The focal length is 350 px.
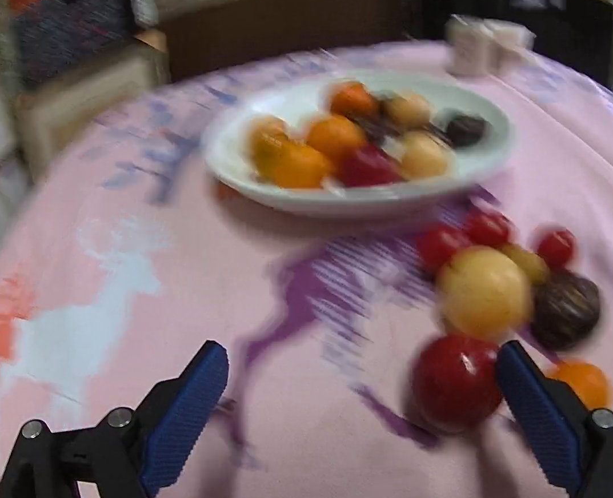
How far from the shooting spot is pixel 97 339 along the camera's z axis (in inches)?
7.19

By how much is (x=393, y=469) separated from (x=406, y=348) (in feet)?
0.193

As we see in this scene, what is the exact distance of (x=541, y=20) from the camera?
897 millimetres

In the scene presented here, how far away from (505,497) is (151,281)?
8.89 inches

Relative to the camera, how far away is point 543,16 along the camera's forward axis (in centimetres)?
88.3

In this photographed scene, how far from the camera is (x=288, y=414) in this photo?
0.469 ft

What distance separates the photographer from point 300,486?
0.118 m

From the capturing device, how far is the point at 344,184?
8.18 inches

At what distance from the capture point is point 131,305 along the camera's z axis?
0.201 metres

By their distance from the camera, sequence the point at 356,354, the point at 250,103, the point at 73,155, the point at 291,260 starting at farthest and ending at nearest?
1. the point at 73,155
2. the point at 250,103
3. the point at 291,260
4. the point at 356,354

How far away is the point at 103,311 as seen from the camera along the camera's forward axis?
199mm

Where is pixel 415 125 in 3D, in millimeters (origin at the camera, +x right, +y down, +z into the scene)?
(88, -103, 269)

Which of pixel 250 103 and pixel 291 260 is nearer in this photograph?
pixel 291 260

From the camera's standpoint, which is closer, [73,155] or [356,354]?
[356,354]

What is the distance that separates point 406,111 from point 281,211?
0.137m

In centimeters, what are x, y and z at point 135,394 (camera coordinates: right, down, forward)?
(-9.1, 7.4, 15.6)

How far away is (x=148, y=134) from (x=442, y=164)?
0.371m

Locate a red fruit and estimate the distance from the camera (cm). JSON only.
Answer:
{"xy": [455, 381], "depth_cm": 10.7}
